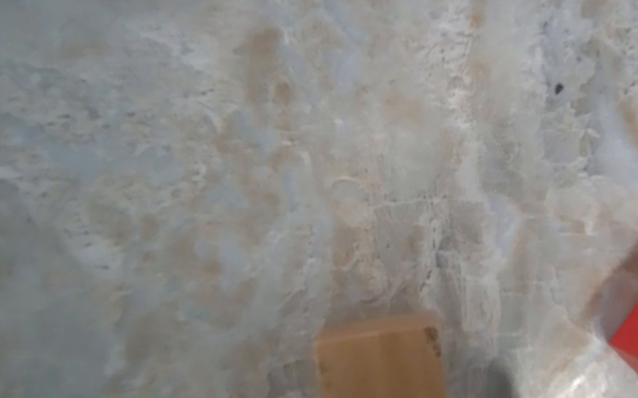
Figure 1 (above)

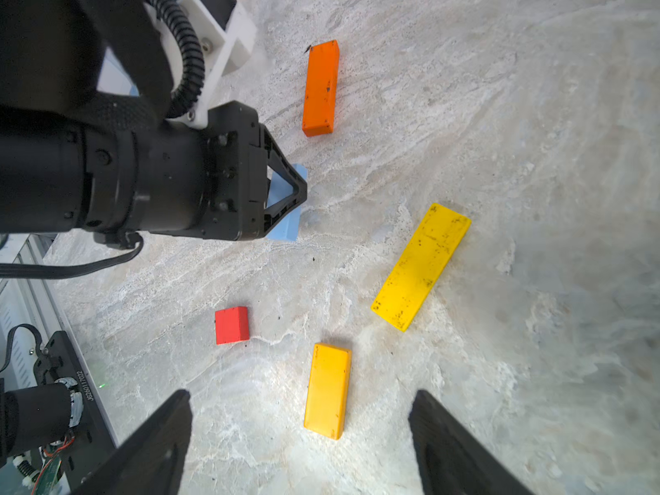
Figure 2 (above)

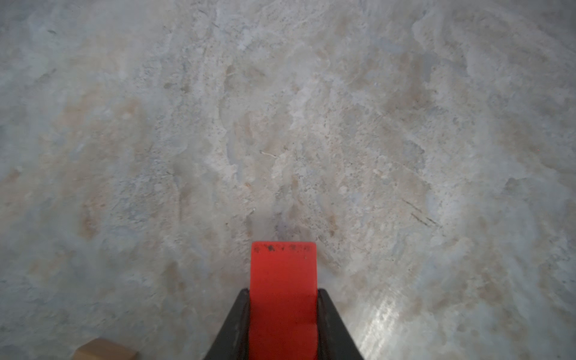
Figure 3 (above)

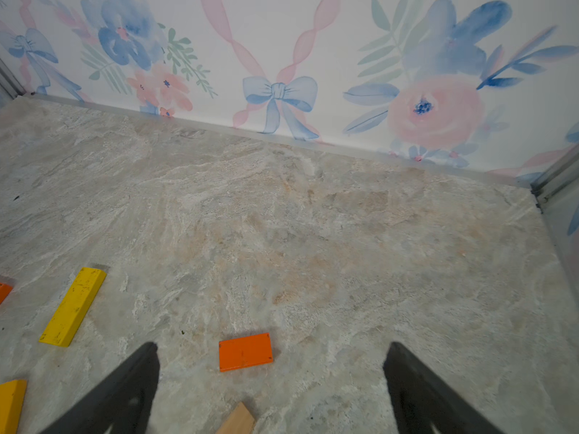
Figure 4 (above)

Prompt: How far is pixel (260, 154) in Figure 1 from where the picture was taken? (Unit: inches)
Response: 4.2

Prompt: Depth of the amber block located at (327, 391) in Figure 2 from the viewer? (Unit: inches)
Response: 8.4

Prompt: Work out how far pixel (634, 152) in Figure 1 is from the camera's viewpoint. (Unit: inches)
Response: 3.8

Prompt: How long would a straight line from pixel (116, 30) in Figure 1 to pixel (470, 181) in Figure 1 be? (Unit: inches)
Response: 3.3

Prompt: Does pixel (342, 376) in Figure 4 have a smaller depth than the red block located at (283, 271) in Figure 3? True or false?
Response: False.

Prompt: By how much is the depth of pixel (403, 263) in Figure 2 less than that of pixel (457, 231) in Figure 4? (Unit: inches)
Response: 7.2

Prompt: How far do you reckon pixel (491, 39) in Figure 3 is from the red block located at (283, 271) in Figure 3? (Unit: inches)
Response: 8.9

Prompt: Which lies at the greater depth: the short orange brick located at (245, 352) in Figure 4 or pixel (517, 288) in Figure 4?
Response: pixel (517, 288) in Figure 4

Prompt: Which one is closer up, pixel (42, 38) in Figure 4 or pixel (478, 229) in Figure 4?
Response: pixel (478, 229) in Figure 4

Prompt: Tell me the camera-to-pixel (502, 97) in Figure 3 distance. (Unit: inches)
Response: 5.8

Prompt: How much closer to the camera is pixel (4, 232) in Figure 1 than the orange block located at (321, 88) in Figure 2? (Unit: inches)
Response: 6.3

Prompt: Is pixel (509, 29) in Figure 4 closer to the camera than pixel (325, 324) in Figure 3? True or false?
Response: False.

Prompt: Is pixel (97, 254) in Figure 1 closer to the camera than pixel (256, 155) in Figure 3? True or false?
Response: True.

